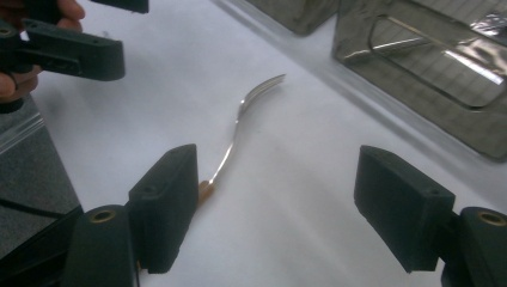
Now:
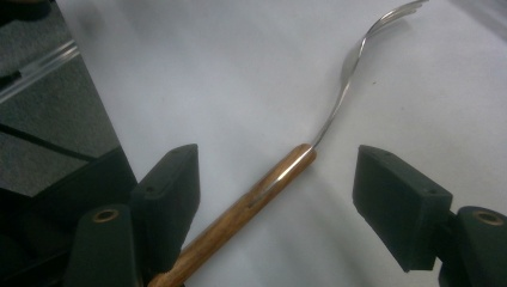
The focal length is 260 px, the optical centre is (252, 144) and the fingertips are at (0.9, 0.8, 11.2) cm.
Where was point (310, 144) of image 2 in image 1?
[209, 180]
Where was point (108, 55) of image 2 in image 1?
[68, 128]
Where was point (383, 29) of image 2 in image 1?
[264, 94]
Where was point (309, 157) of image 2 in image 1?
[206, 191]
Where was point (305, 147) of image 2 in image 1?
[205, 183]
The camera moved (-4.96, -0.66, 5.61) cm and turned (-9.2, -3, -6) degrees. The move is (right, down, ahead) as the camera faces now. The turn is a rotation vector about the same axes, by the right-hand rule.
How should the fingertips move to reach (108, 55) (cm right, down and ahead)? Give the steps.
Same point in image 1: (68, 128)
Lens distortion: small
With the camera's turn undone = (68, 128) rotated by (9.2, 3, 6) degrees = (88, 68)
Disparity in x = 88 − 108 = -20 px
Pixels from centre = 88 − 252 = -164 px
Depth = (focal length × move right − pixels from centre × move ahead) / disparity = (260 × (-4.96) − (-164) × 5.61) / (-20) = (-1289.6 − (-920.04)) / (-20) = -369.56 / (-20) = 18.5 cm
Right of the camera ≈ -10.4 cm
Down from the camera ≈ -6.4 cm
Offset = (right, down, depth) − fingertips = (-10.4, -6.4, 18.5) − (0.9, 0.8, 11.2) = (-11.3, -7.2, 7.3) cm
Would closing now pinch that exact spot? no
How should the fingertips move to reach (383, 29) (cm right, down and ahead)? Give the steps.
Same point in image 1: (264, 94)
Lens distortion: small
With the camera's turn undone = (264, 94) rotated by (9.2, 3, 6) degrees = (286, 51)
Disparity in x = 286 − 383 = -97 px
Pixels from centre = 286 − 252 = 34 px
Depth = (focal length × move right − pixels from centre × move ahead) / disparity = (260 × (-4.96) − 34 × 5.61) / (-97) = (-1289.6 − 190.74) / (-97) = -1480.34 / (-97) = 15.3 cm
Right of the camera = (x − centre x) × depth / focal length = (383 − 252) × 15.3 / 260 = 7.7 cm
Down from the camera = (y − centre y) × depth / focal length = (29 − 144) × 15.3 / 260 = -6.8 cm
Offset = (right, down, depth) − fingertips = (7.7, -6.8, 15.3) − (0.9, 0.8, 11.2) = (6.8, -7.6, 4.1) cm
Would closing now pinch that exact spot? no
